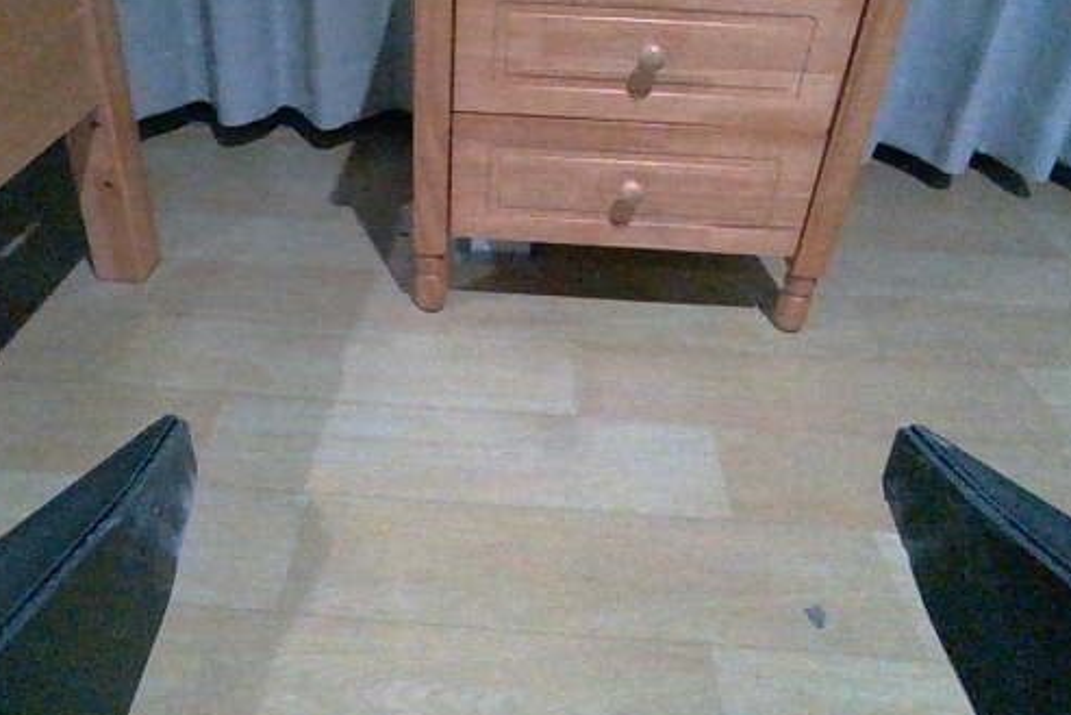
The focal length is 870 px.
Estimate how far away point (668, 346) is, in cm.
96.2
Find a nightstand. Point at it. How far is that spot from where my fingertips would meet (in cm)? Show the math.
Where the fingertips would meet: pixel (535, 456), depth ≈ 10.2 cm
Nightstand: pixel (661, 5), depth ≈ 79.7 cm
Ahead = object depth - fingertip depth = 79.7 - 10.2 = 69.5 cm
Right of the fingertips ≈ 17.7 cm
Down from the fingertips ≈ -26.8 cm
Total distance = √(ahead² + right² + down²) = √(69.5² + 17.7² + (-26.8)²) = 76.6 cm
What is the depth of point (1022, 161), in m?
1.272
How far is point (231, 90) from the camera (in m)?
1.246
